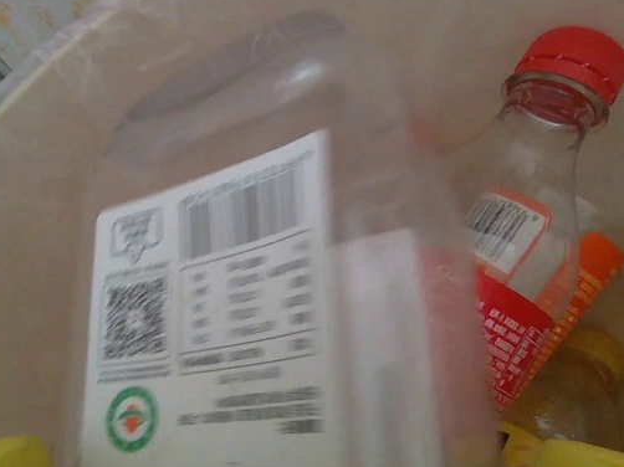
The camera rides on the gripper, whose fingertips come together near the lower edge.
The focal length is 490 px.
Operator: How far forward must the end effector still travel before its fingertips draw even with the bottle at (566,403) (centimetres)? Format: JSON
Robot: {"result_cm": 10.3}
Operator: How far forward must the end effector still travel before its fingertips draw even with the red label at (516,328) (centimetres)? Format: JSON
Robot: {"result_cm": 4.0}
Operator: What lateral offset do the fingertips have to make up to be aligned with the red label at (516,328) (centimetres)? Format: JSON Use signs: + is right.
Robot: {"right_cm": 5.9}
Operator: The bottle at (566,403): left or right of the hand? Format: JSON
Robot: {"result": "right"}
